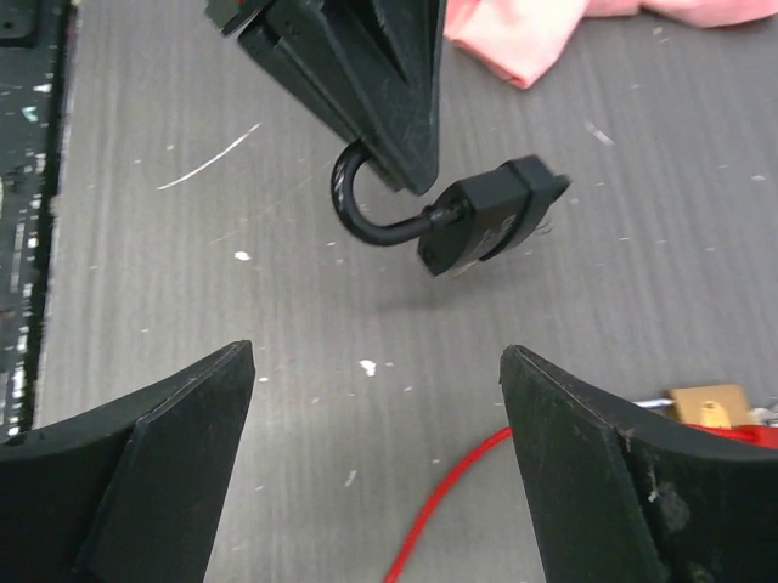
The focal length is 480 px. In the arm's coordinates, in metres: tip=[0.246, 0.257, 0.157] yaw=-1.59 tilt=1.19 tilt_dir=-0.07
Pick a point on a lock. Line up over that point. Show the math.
Lock: at (501, 205)
Spot straight below the gripper: (347, 399)
Error right in the image: about 0.054 m
Error up in the image: about 0.066 m
Image right, in the arm's axes = (cos(yaw), sin(yaw)) = (cos(-1.59), sin(-1.59)) = (-0.019, -1.000)
Image up, in the arm's axes = (-sin(yaw), cos(yaw)) = (1.000, -0.019)
Move = error right * image right + error up * image up = 0.054 * (-0.019, -1.000) + 0.066 * (1.000, -0.019) = (0.065, -0.055) m
New position = tip + move = (0.246, 0.257) + (0.065, -0.055) = (0.311, 0.202) m
Distance to move = sqrt(0.065^2 + (-0.055)^2) = 0.085 m
Already lined up (within 0.02 m)? 0.085 >= 0.02, so no
